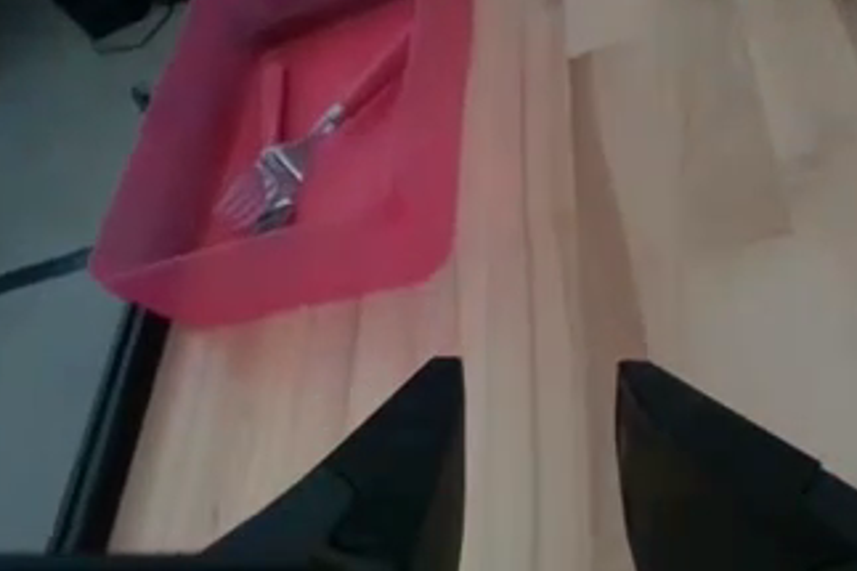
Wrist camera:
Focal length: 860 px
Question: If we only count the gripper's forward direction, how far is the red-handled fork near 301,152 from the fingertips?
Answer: 40.5 centimetres

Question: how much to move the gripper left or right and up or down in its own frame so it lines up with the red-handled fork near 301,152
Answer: left by 12.0 centimetres; down by 6.0 centimetres

